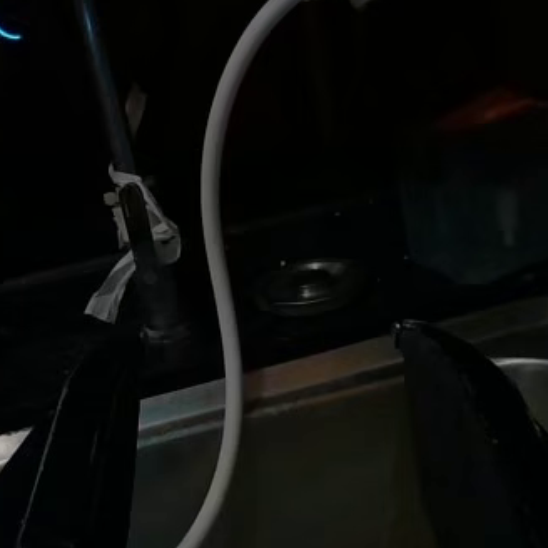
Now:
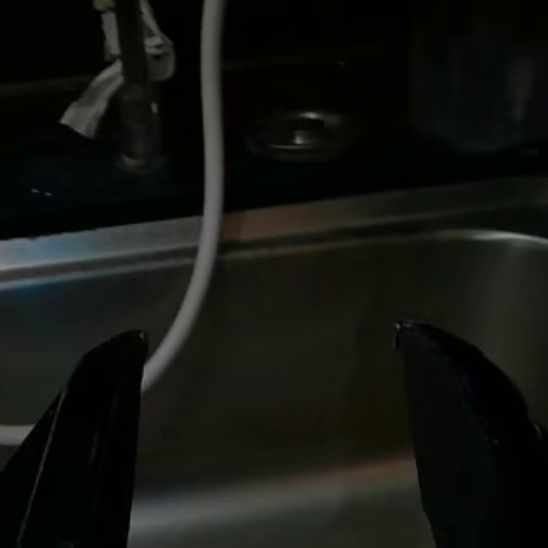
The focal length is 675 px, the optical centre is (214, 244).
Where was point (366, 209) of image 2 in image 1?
[379, 352]
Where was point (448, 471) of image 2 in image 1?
on the gripper
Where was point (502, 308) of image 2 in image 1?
hidden
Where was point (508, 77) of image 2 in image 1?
[491, 212]
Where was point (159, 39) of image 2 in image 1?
[165, 225]
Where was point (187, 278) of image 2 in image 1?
[218, 440]
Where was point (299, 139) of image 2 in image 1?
[307, 292]
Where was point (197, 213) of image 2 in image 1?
[220, 375]
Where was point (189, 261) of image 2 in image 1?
[217, 424]
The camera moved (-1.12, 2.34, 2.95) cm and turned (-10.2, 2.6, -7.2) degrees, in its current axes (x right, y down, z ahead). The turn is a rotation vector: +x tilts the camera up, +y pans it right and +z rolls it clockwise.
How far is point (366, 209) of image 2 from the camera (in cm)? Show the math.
Match in image 1: (379, 352)
Lens distortion: small
Corrected for the turn = (379, 352) rotated by (10.2, -2.6, 7.2) degrees = (338, 248)
Disparity in y = 248 − 209 = 39 px
Pixels from centre = 248 − 244 = 4 px
Depth = (focal length × move down − pixels from centre × move ahead) ÷ disparity = (675 × 2.34 − 4 × 2.95) ÷ 39 = (1579.5 − 11.8) ÷ 39 = 1567.7 ÷ 39 = 40.2 cm
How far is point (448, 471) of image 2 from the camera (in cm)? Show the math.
Match in image 1: it moves with the camera, so can't triangulate
Estimated depth ≈ 8.8 cm
